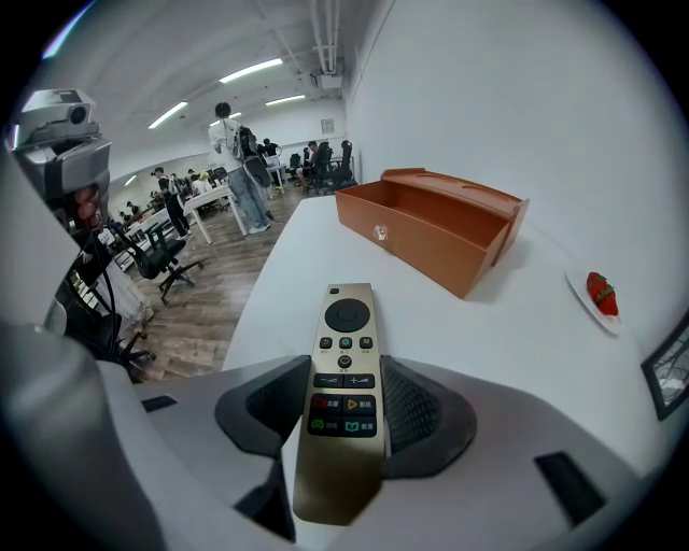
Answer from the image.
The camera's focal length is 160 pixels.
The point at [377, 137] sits 1.5 m from the camera.
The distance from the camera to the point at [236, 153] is 1.4 m.
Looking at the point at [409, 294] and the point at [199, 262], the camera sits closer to the point at [409, 294].
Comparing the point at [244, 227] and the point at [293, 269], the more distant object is the point at [244, 227].
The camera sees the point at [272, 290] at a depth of 0.2 m.
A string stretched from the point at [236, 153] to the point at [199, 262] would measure 1.4 m.
